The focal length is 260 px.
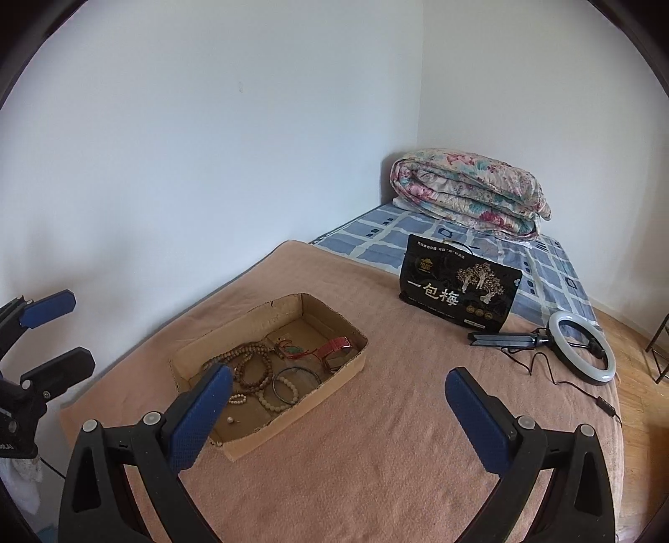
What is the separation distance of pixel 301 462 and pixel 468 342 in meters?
0.370

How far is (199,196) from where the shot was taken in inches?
17.19

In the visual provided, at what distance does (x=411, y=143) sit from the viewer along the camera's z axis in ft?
4.216

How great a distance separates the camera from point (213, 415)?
8.7cm

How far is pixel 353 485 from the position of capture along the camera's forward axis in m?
0.244

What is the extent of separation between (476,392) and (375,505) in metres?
0.255

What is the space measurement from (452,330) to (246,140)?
0.594 metres

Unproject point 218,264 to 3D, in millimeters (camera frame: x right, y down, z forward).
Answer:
(-269, -59, 543)

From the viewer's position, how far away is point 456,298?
0.464m

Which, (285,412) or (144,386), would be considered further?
(144,386)

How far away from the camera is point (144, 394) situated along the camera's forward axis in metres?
0.315

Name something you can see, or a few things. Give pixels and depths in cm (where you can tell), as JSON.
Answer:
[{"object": "pale bead bracelet", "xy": [278, 395]}, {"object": "shallow cardboard tray", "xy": [335, 376], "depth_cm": 31.9}, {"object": "black printed bag", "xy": [458, 288], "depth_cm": 46.2}, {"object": "red watch", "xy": [333, 349], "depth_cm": 35.5}, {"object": "ring light", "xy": [583, 347]}]

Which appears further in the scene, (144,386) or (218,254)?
(218,254)

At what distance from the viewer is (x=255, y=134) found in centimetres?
48.2

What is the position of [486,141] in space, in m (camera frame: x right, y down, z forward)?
(0.867, -0.863, 1.120)

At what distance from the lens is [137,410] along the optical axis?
0.287 metres

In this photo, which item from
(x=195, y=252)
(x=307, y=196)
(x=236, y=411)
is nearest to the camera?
(x=236, y=411)

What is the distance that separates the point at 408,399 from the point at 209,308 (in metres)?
0.422
